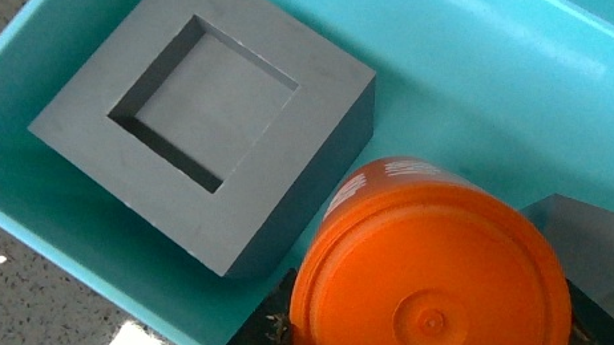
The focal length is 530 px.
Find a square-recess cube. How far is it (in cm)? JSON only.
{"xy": [214, 113], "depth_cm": 19.8}
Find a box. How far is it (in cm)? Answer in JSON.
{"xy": [564, 12], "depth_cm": 27.9}
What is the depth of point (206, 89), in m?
0.201
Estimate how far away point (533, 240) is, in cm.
8.4
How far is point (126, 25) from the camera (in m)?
0.193
